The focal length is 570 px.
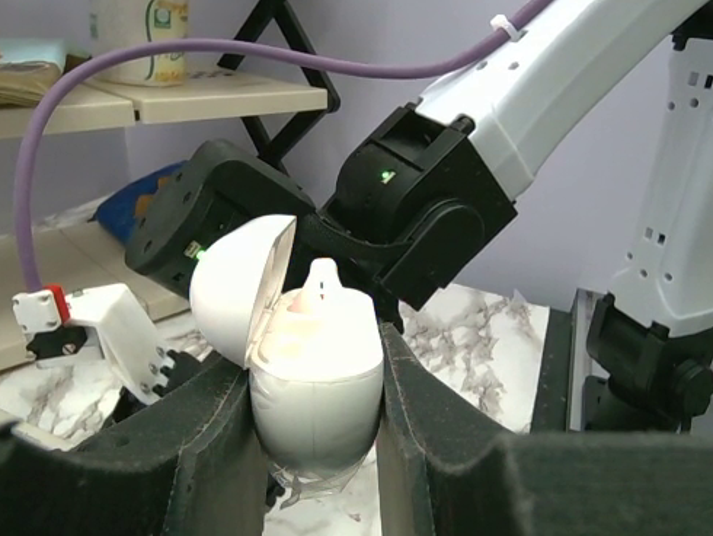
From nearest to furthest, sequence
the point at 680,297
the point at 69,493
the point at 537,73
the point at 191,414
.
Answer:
the point at 69,493 < the point at 191,414 < the point at 537,73 < the point at 680,297

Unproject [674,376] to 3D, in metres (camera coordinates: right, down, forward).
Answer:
(0.233, 0.079, 0.418)

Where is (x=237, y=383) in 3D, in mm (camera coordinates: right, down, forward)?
(-21, 21, 102)

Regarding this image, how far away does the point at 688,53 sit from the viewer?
0.347m

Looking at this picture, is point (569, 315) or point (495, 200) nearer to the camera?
point (495, 200)

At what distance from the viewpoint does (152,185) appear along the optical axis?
793 mm

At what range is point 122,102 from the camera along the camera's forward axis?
19.54 inches

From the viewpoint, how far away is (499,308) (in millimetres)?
724

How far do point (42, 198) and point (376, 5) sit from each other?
53.8 cm

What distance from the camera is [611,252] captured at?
29.03 inches

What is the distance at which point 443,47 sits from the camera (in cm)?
71.2

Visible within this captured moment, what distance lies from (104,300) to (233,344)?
23.7 cm

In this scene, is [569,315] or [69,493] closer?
[69,493]

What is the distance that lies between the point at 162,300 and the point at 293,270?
0.386m

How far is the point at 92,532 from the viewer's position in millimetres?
31

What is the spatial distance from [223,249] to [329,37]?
28.11 inches

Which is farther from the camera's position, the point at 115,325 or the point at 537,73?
the point at 115,325

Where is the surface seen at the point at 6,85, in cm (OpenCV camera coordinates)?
(-22.4, -11.7, 35.8)

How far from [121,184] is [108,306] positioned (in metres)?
0.708

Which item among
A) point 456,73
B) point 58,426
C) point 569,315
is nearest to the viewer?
point 456,73

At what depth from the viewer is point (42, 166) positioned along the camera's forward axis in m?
0.797

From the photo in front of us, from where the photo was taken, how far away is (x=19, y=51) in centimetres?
45.8
